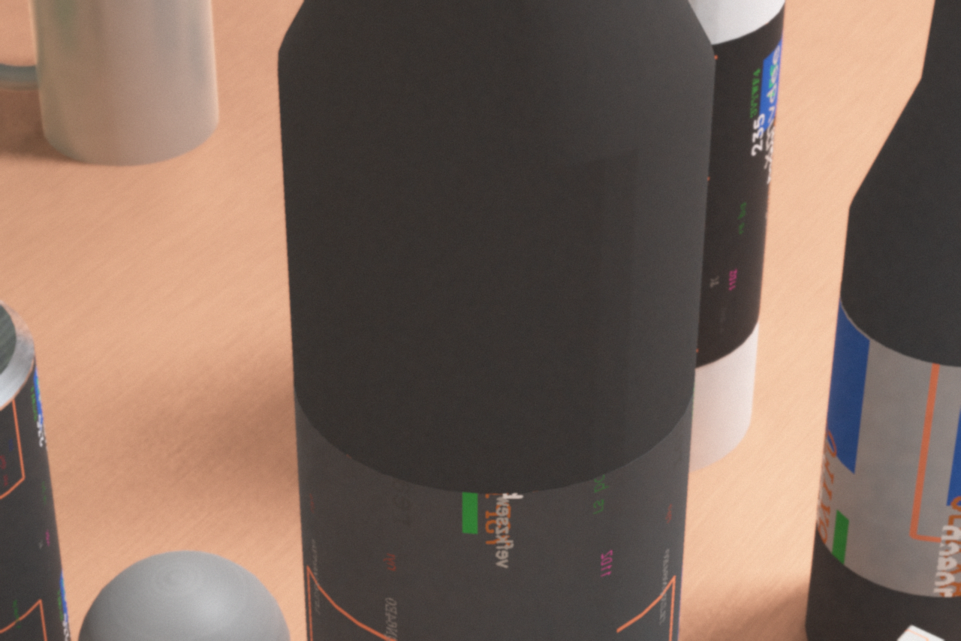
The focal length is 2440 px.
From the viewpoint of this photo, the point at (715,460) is 29.8 inches away.
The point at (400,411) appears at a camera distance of 19.4 inches.
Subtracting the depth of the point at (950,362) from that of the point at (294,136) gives -4.8 inches.
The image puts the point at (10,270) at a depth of 33.2 inches.
